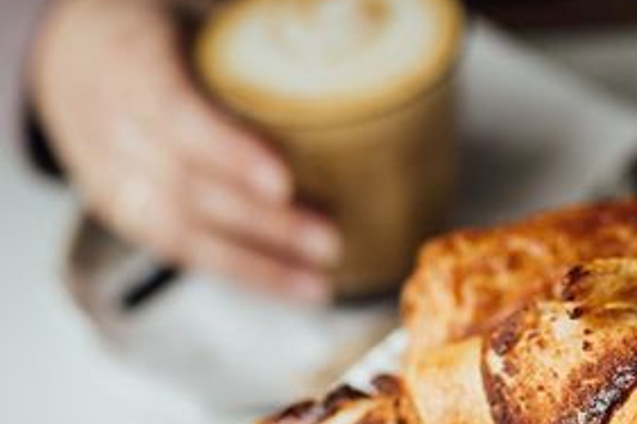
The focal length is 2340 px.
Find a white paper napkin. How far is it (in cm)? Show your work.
Location: (313, 348)
Endpoints: (119, 370), (622, 103)
Apparent size = √((622 − 119)² + (370 − 103)²) = 569 px
True size ≈ 18.0 cm
Distance = focal length × true size / apparent size = 2340 × 18.0 / 569 = 74.0 cm
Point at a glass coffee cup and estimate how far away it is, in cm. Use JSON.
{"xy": [350, 98], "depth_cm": 70.6}
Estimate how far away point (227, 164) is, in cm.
70.9
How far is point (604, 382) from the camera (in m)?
0.51
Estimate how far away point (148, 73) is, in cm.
74.2
